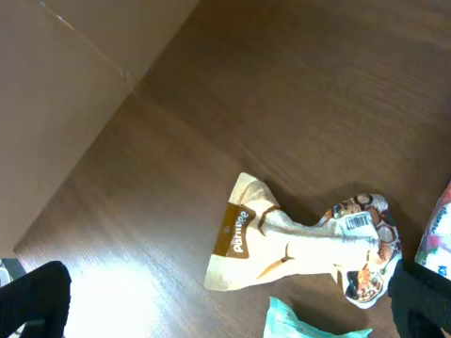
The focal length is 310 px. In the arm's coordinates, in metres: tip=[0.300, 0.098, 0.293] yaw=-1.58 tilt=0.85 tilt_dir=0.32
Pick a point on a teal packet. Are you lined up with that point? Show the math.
Teal packet: at (280, 310)
Spot straight below the gripper: (326, 276)
Error right in the picture ≈ -0.052 m
Error up in the picture ≈ -0.036 m
Picture right, in the arm's axes = (cos(yaw), sin(yaw)) = (cos(-1.58), sin(-1.58)) = (-0.009, -1.000)
Picture up, in the arm's axes = (-sin(yaw), cos(yaw)) = (1.000, -0.009)
Move = error right × picture right + error up × picture up = -0.052 × (-0.009, -1.000) + (-0.036) × (1.000, -0.009) = (-0.036, 0.052) m
New position = tip + move = (0.300, 0.098) + (-0.036, 0.052) = (0.264, 0.150) m
Length of the move = √((-0.036)² + 0.052²) = 0.063 m
Lined up (within 0.02 m)? 0.063 ≥ 0.02, so no
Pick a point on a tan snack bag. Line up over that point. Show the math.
Tan snack bag: at (269, 249)
Spot straight below the gripper: (326, 276)
Error right in the picture ≈ -0.059 m
Error up in the picture ≈ 0.030 m
Picture right, in the arm's axes = (cos(yaw), sin(yaw)) = (cos(-1.58), sin(-1.58)) = (-0.009, -1.000)
Picture up, in the arm's axes = (-sin(yaw), cos(yaw)) = (1.000, -0.009)
Move = error right × picture right + error up × picture up = -0.059 × (-0.009, -1.000) + 0.030 × (1.000, -0.009) = (0.031, 0.059) m
New position = tip + move = (0.300, 0.098) + (0.031, 0.059) = (0.331, 0.157) m
Length of the move = √(0.031² + 0.059²) = 0.067 m
Lined up already (within 0.02 m)? 0.067 ≥ 0.02, so no
